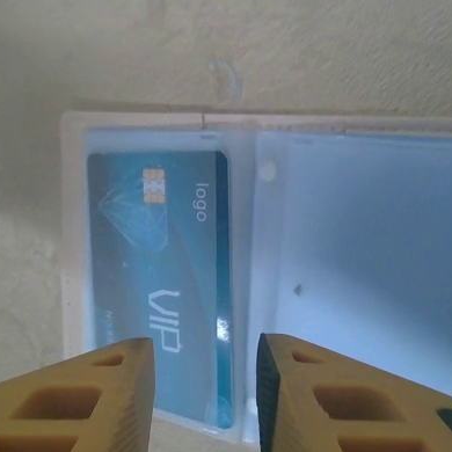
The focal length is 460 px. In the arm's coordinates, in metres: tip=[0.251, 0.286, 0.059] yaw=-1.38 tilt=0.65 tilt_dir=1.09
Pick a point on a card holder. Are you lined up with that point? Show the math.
Card holder: pixel (398, 247)
Going straight down, the gripper lands at: (286, 300)
Offset right in the picture ≈ 0.029 m
Offset up in the picture ≈ 0.019 m
Picture right, in the arm's axes = (cos(yaw), sin(yaw)) = (cos(-1.38), sin(-1.38)) = (0.190, -0.982)
Picture up, in the arm's axes = (-sin(yaw), cos(yaw)) = (0.982, 0.190)
Move = offset right × picture right + offset up × picture up = 0.029 × (0.190, -0.982) + 0.019 × (0.982, 0.190) = (0.024, -0.025) m
New position = tip + move = (0.251, 0.286) + (0.024, -0.025) = (0.275, 0.261) m
Distance to move = √(0.024² + (-0.025)²) = 0.035 m
Lined up (within 0.02 m)? 0.035 ≥ 0.02, so no
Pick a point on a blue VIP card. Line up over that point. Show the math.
Blue VIP card: pixel (158, 211)
Going straight down, the gripper lands at: (286, 300)
Offset right in the picture ≈ -0.045 m
Offset up in the picture ≈ 0.023 m
Picture right, in the arm's axes = (cos(yaw), sin(yaw)) = (cos(-1.38), sin(-1.38)) = (0.190, -0.982)
Picture up, in the arm's axes = (-sin(yaw), cos(yaw)) = (0.982, 0.190)
Move = offset right × picture right + offset up × picture up = -0.045 × (0.190, -0.982) + 0.023 × (0.982, 0.190) = (0.014, 0.049) m
New position = tip + move = (0.251, 0.286) + (0.014, 0.049) = (0.265, 0.335) m
Distance to move = √(0.014² + 0.049²) = 0.051 m
Lined up before the move (within 0.02 m)? 0.051 ≥ 0.02, so no
